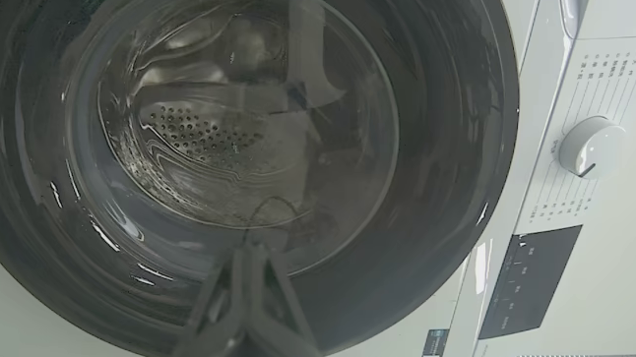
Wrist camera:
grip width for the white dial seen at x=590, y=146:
5.3 cm
